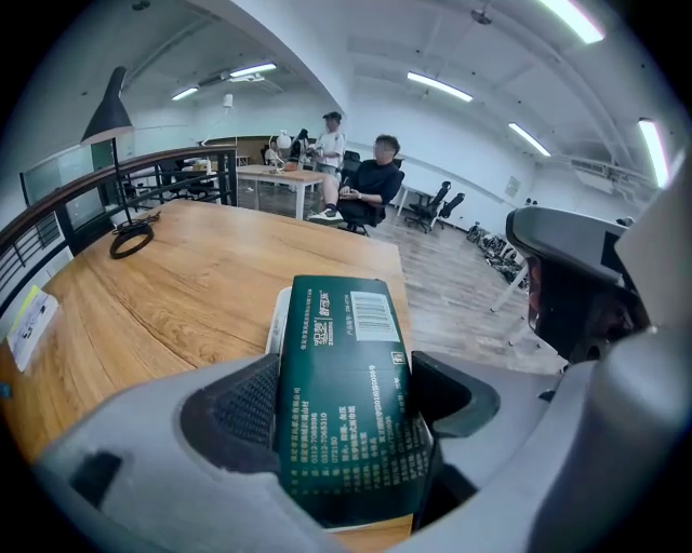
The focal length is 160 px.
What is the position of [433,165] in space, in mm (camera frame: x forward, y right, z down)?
(3499, 2280, -2882)

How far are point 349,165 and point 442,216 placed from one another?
2.753 m

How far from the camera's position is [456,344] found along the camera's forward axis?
1.185 meters

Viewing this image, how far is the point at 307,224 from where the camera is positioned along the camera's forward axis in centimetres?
50.3

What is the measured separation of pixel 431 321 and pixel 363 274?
4.267ft

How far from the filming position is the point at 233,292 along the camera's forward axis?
0.798 ft

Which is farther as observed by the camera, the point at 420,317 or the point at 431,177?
the point at 431,177

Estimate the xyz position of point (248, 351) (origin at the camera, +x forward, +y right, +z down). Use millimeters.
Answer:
(179, -123, 96)

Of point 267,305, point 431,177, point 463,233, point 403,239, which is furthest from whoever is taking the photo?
point 463,233

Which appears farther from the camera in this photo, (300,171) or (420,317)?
(300,171)

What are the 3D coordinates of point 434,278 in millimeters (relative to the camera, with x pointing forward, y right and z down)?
(1915, 1114, 27)

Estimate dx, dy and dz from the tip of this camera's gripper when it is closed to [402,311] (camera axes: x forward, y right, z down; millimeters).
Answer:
(185, 100, 14)

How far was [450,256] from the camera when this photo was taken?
8.472 feet

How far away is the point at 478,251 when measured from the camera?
10.892ft

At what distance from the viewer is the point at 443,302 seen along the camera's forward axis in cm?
158.0

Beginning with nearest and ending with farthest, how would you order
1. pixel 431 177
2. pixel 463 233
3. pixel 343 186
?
pixel 343 186 < pixel 431 177 < pixel 463 233

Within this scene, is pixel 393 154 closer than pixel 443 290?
Yes

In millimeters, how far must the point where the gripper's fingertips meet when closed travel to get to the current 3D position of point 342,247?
341

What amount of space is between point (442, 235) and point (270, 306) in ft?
13.215

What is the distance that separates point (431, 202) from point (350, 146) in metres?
2.566

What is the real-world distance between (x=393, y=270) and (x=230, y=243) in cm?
40.1

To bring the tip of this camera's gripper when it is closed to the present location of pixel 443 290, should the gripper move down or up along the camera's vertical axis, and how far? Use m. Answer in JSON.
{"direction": "down", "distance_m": 0.113}

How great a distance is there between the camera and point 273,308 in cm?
23.9

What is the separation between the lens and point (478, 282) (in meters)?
2.104

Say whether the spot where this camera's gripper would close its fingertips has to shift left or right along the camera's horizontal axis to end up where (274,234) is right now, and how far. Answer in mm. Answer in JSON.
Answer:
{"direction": "left", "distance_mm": 198}

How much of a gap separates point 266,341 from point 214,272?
7.35 inches

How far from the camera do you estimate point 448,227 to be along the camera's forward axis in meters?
4.239
